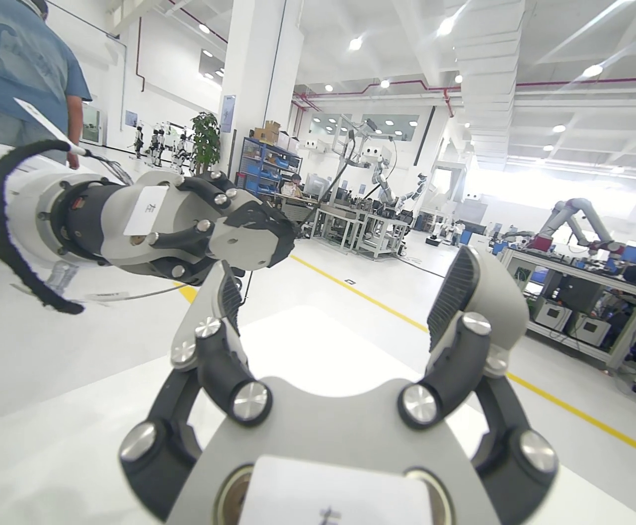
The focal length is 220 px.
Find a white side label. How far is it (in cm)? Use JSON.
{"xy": [144, 211], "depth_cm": 15.1}
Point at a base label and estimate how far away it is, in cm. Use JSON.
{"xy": [328, 489], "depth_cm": 4.2}
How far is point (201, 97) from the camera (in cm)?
585.7
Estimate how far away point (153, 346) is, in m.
1.168
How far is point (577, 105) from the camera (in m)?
4.123
